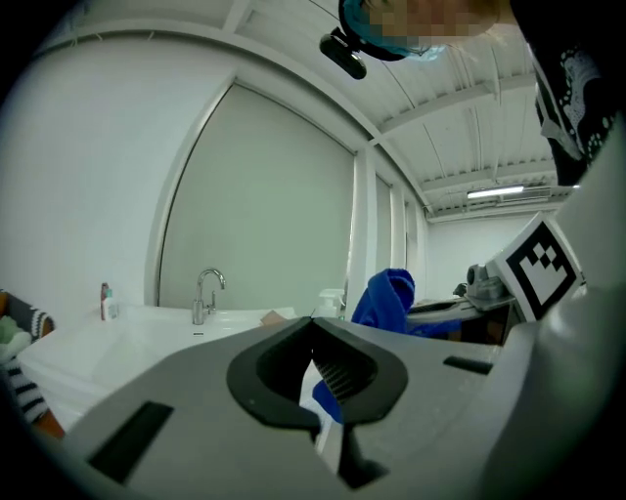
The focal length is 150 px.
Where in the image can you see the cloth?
(386, 298)

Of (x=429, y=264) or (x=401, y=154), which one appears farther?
(x=429, y=264)

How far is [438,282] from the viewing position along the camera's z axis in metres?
2.689

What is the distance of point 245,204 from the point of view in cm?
86.7

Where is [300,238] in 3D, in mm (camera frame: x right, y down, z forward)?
(-72, -63, 1111)

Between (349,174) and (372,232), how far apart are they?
0.704 metres

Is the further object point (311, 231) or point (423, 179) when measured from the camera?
point (423, 179)

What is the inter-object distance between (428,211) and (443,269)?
135.6 centimetres

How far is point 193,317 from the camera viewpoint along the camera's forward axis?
0.501 m

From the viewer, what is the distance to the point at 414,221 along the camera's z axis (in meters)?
2.411

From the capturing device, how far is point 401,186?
2.069 meters

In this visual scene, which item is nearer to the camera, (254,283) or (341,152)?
(254,283)

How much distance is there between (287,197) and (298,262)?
487 mm

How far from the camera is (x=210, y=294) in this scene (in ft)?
2.380

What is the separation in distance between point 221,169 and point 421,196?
294.3cm

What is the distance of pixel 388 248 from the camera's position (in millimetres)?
1997

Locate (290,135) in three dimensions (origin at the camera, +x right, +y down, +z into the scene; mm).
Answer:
(-164, -958, 1080)

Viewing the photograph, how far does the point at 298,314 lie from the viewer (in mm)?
1081
